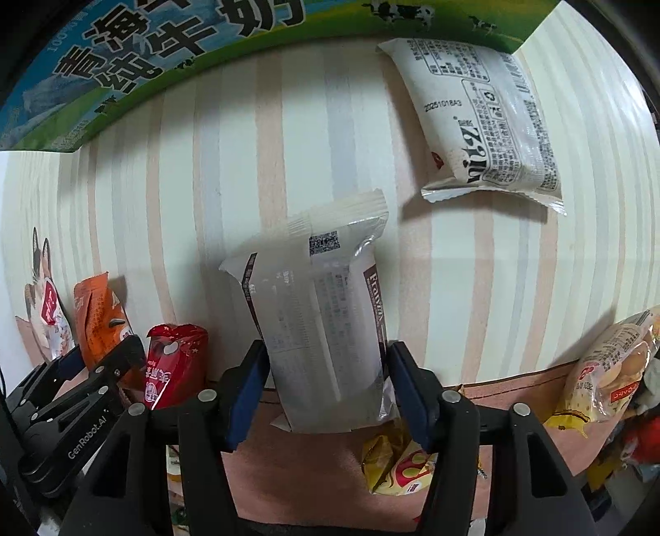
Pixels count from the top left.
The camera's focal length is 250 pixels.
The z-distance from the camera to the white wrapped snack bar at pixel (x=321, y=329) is 9 cm.
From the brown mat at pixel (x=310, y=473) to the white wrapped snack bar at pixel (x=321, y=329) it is 10 cm.
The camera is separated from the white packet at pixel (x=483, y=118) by 7 cm.
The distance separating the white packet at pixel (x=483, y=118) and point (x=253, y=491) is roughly 26 cm.
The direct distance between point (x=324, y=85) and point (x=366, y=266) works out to 7 cm.
